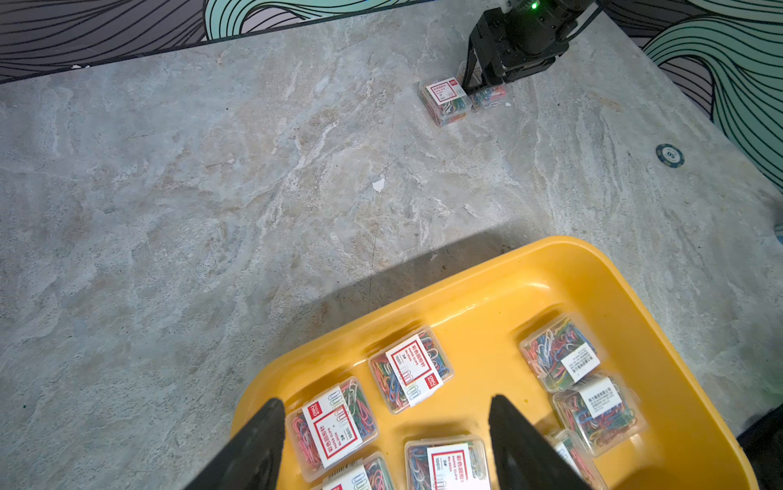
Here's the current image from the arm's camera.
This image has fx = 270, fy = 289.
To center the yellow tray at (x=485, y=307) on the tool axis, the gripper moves 10.9 centimetres right and 10.1 centimetres down.
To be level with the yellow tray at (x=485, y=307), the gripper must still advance 18.1 centimetres.
